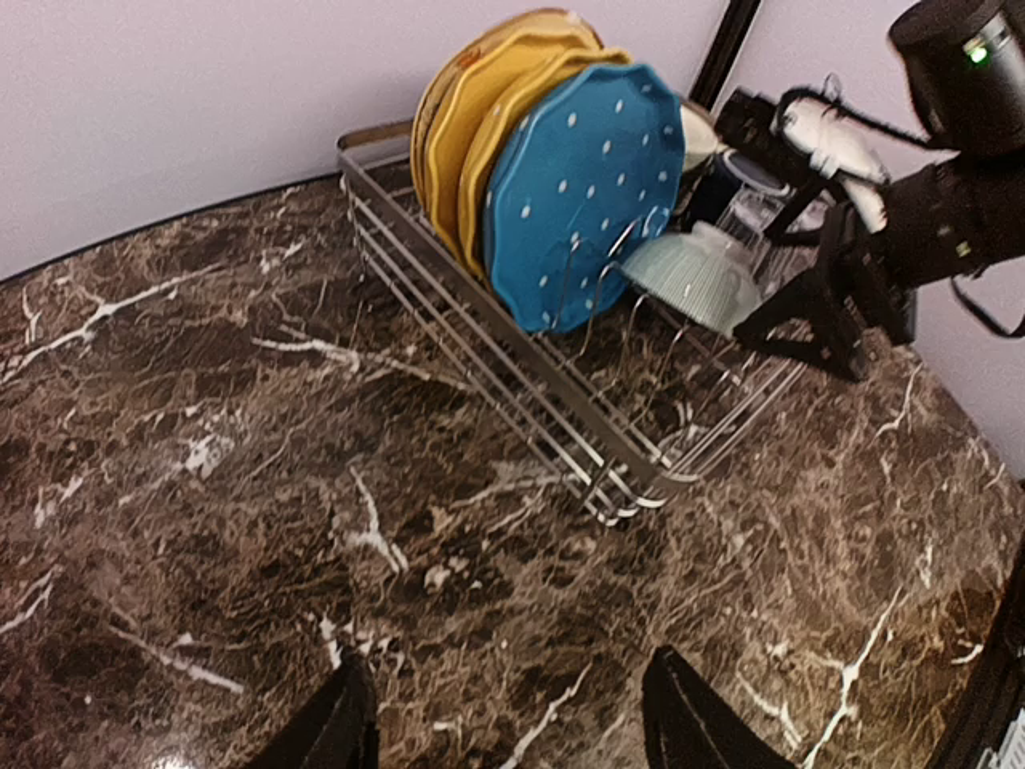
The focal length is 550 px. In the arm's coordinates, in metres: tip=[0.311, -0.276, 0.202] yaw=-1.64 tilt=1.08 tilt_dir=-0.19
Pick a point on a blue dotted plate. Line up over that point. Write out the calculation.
Blue dotted plate: at (588, 169)
Spot straight below the gripper: (431, 718)
Gap right in the picture ≈ 0.073 m
Gap up in the picture ≈ 0.307 m
Picture right, in the arm's axes = (cos(yaw), sin(yaw)) = (cos(-1.64), sin(-1.64)) = (-0.069, -0.998)
Picture up, in the arm's axes = (-sin(yaw), cos(yaw)) = (0.998, -0.069)
Move = gap right × picture right + gap up × picture up = 0.073 × (-0.069, -0.998) + 0.307 × (0.998, -0.069) = (0.301, -0.094) m
New position = tip + move = (0.311, -0.276) + (0.301, -0.094) = (0.612, -0.370) m
Distance to move = √(0.301² + (-0.094)²) = 0.315 m
Lined up already (within 0.02 m)? 0.315 ≥ 0.02, so no
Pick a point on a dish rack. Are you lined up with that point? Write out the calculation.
Dish rack: at (628, 404)
Spot straight below the gripper: (431, 718)
Gap right in the picture ≈ 0.133 m
Gap up in the picture ≈ 0.212 m
Picture right, in the arm's axes = (cos(yaw), sin(yaw)) = (cos(-1.64), sin(-1.64)) = (-0.069, -0.998)
Picture up, in the arm's axes = (-sin(yaw), cos(yaw)) = (0.998, -0.069)
Move = gap right × picture right + gap up × picture up = 0.133 × (-0.069, -0.998) + 0.212 × (0.998, -0.069) = (0.202, -0.147) m
New position = tip + move = (0.311, -0.276) + (0.202, -0.147) = (0.513, -0.423) m
Distance to move = √(0.202² + (-0.147)²) = 0.250 m
Lined up (within 0.02 m)? 0.250 ≥ 0.02, so no
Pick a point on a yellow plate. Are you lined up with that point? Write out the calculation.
Yellow plate: at (532, 87)
Spot straight below the gripper: (431, 718)
Gap right in the picture ≈ 0.020 m
Gap up in the picture ≈ 0.284 m
Picture right, in the arm's axes = (cos(yaw), sin(yaw)) = (cos(-1.64), sin(-1.64)) = (-0.069, -0.998)
Picture up, in the arm's axes = (-sin(yaw), cos(yaw)) = (0.998, -0.069)
Move = gap right × picture right + gap up × picture up = 0.020 × (-0.069, -0.998) + 0.284 × (0.998, -0.069) = (0.282, -0.040) m
New position = tip + move = (0.311, -0.276) + (0.282, -0.040) = (0.593, -0.316) m
Distance to move = √(0.282² + (-0.040)²) = 0.285 m
Lined up (within 0.02 m)? 0.285 ≥ 0.02, so no
